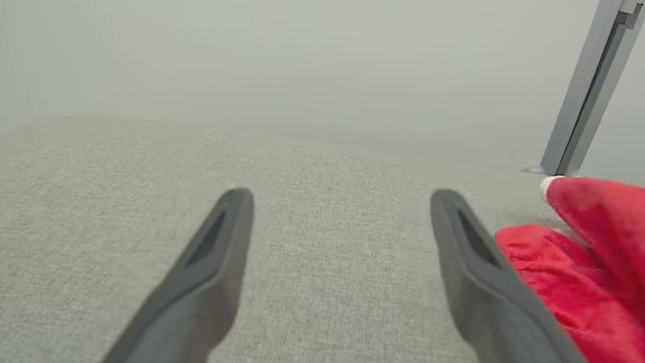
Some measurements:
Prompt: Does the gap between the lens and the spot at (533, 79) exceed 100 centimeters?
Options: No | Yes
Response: No

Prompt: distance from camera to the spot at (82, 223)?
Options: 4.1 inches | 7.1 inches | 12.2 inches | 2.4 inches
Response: 12.2 inches

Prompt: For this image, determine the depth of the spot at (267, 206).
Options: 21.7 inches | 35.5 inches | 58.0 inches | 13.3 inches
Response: 13.3 inches

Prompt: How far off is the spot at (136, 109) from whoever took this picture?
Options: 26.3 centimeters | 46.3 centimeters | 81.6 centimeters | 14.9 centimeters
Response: 81.6 centimeters

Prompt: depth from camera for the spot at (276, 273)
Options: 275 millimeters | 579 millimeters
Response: 275 millimeters

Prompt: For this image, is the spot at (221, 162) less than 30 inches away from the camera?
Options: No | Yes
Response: Yes

